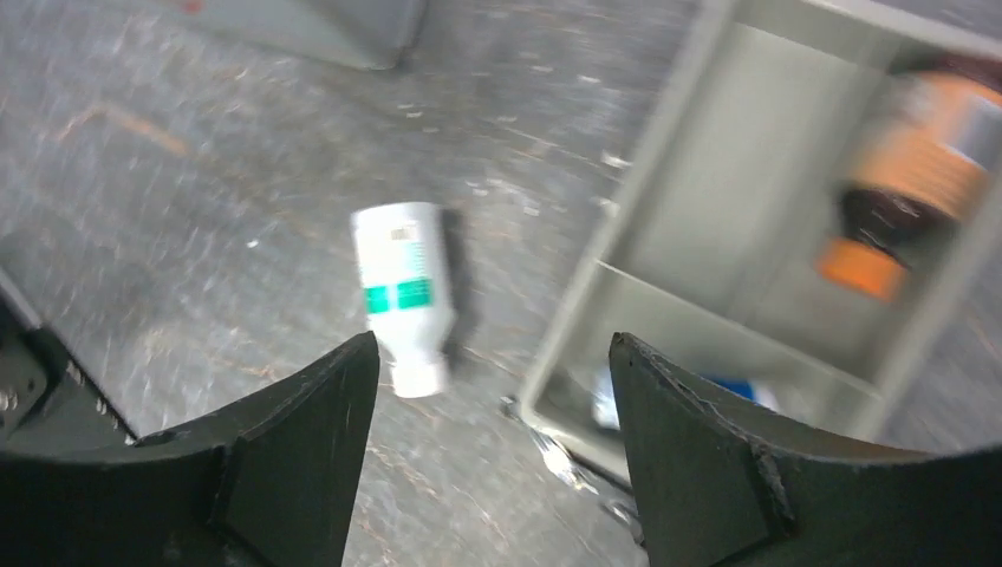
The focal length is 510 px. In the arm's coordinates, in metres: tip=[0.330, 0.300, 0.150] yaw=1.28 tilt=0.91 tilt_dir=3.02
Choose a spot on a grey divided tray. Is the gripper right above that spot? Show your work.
Grey divided tray: at (697, 278)
Where the gripper would land: (546, 316)
Gap right in the picture ≈ 0.078 m
Gap up in the picture ≈ 0.020 m
Picture right, in the arm's axes = (cos(yaw), sin(yaw)) = (cos(1.28), sin(1.28)) = (0.287, 0.958)
Picture up, in the arm's axes = (-sin(yaw), cos(yaw)) = (-0.958, 0.287)
Move = gap right × picture right + gap up × picture up = 0.078 × (0.287, 0.958) + 0.020 × (-0.958, 0.287) = (0.003, 0.080) m
Target = tip + move = (0.330, 0.300) + (0.003, 0.080) = (0.333, 0.380) m
Distance to move = √(0.003² + 0.080²) = 0.080 m
Lined up (within 0.02 m)? 0.080 ≥ 0.02, so no
